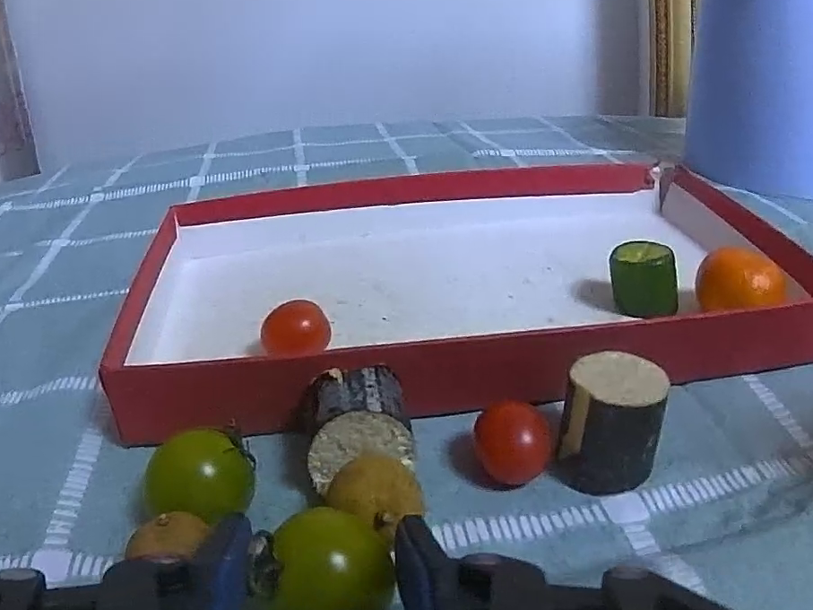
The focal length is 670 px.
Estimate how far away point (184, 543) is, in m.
0.17
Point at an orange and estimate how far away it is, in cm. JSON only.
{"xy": [739, 282], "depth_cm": 25.3}
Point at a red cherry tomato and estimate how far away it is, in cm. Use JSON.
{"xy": [296, 326], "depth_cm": 26.2}
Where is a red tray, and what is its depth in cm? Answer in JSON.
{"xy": [471, 391], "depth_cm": 23.2}
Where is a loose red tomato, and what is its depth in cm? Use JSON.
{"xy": [511, 440], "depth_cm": 19.9}
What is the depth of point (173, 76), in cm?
116.0
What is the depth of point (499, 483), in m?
0.21
